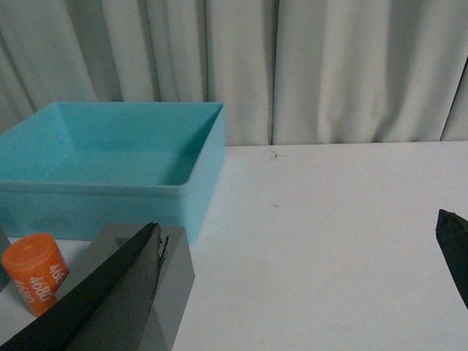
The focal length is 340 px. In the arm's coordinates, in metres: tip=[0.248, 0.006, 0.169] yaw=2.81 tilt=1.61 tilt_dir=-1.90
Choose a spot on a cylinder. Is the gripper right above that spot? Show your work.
Cylinder: pixel (36, 272)
Where the gripper would land: below the picture
Gap right in the picture ≈ -0.225 m
Gap up in the picture ≈ 0.153 m
Picture right, in the arm's axes = (cos(yaw), sin(yaw)) = (cos(2.81), sin(2.81)) = (-0.946, 0.326)
Picture up, in the arm's axes = (-sin(yaw), cos(yaw)) = (-0.326, -0.946)
Move = gap right × picture right + gap up × picture up = -0.225 × (-0.946, 0.326) + 0.153 × (-0.326, -0.946) = (0.163, -0.218) m
Goal = tip + move = (0.248, 0.006) + (0.163, -0.218) = (0.411, -0.212) m
Distance to move = √(0.163² + (-0.218)²) = 0.272 m
Lined up (within 0.02 m)? 0.272 ≥ 0.02, so no
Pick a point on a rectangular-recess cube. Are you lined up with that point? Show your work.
Rectangular-recess cube: pixel (177, 278)
Where the gripper would land: below the picture
Gap right in the picture ≈ -0.093 m
Gap up in the picture ≈ 0.160 m
Picture right, in the arm's axes = (cos(yaw), sin(yaw)) = (cos(2.81), sin(2.81)) = (-0.946, 0.326)
Picture up, in the arm's axes = (-sin(yaw), cos(yaw)) = (-0.326, -0.946)
Move = gap right × picture right + gap up × picture up = -0.093 × (-0.946, 0.326) + 0.160 × (-0.326, -0.946) = (0.036, -0.182) m
Goal = tip + move = (0.248, 0.006) + (0.036, -0.182) = (0.284, -0.176) m
Distance to move = √(0.036² + (-0.182)²) = 0.186 m
Lined up (within 0.02 m)? 0.186 ≥ 0.02, so no
